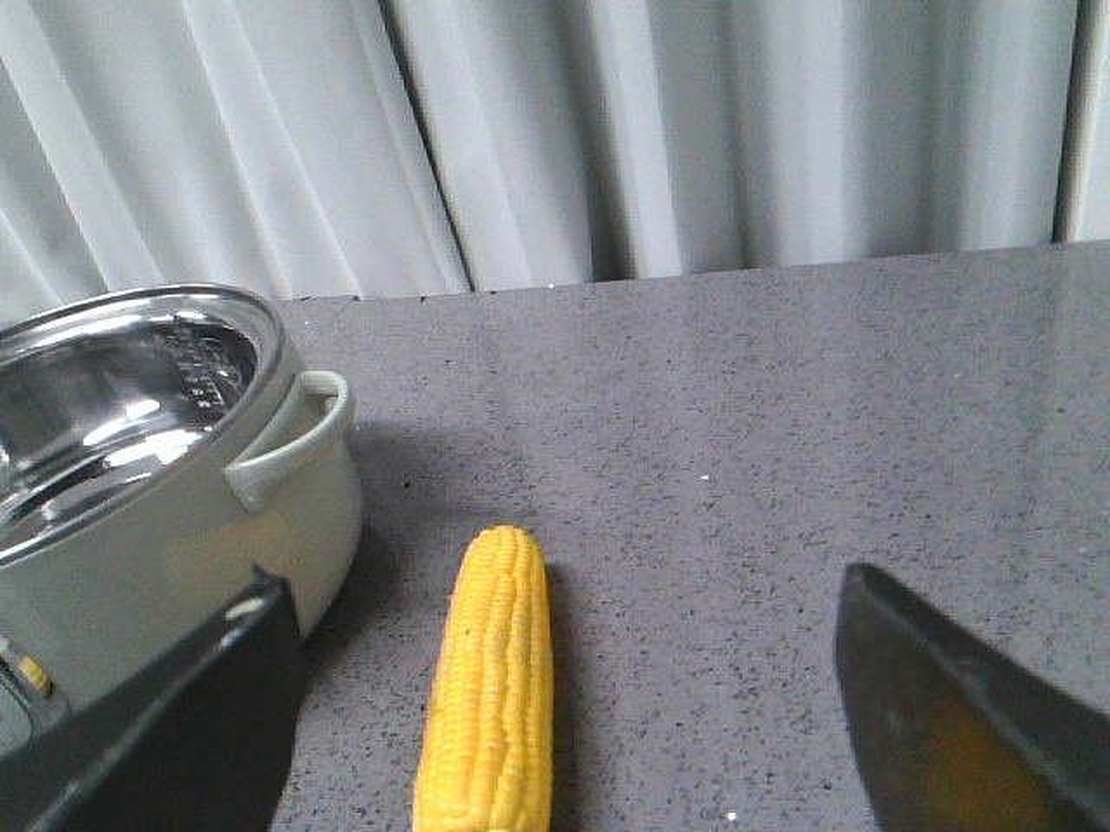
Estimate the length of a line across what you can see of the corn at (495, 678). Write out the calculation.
True size ≈ 4.8 cm
Opposite edges: (434, 678), (554, 678)
Apparent size = 554 − 434 = 120 px
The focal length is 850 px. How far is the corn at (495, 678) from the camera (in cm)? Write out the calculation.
Depth = focal length × true size ÷ apparent size = 850 × 4.8 ÷ 120 = 34.0 cm
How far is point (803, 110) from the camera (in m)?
0.620
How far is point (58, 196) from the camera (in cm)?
80.9
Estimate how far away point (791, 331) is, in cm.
57.6
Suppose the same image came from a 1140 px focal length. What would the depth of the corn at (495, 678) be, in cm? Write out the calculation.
Depth = focal length × true size ÷ apparent size = 1140 × 4.8 ÷ 120 = 45.6 cm
